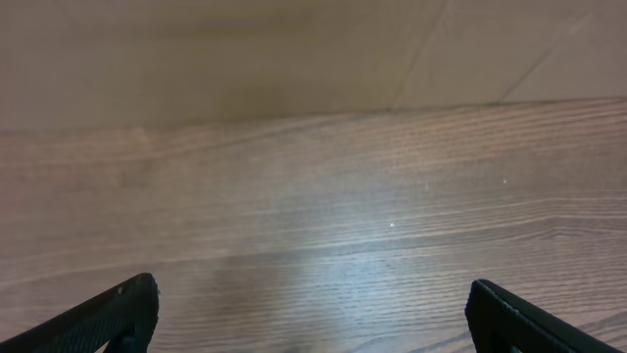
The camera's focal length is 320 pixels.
- Given the point at (456, 32) and the point at (525, 236), return the one farther from the camera. Format: JSON
- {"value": "point at (525, 236)"}
- Is the point at (100, 58) at a shallower depth than the table located at (343, 259)? Format: JSON
- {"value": true}
- Depth reading at the point at (46, 272) (centimetres)? Format: JSON
- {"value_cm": 31.9}
- If I'm looking through this camera, how far away is the point at (66, 251) (centimetres)? Format: JSON
- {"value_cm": 32.7}
- Give the 3D distance separating the point at (46, 272) and the table located at (343, 259). Give it in centimetres. Format: JSON
- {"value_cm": 30.2}
- Determine the distance from the point at (456, 32) to the point at (554, 61). Give it in centimetres. Format: JSON
- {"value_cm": 13.7}
- distance camera the point at (245, 283)
Give it in centimetres. Format: JSON
- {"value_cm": 32.3}
- For this image, determine the depth of the point at (554, 61). Give it in centimetres. Format: JSON
- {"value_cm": 32.9}
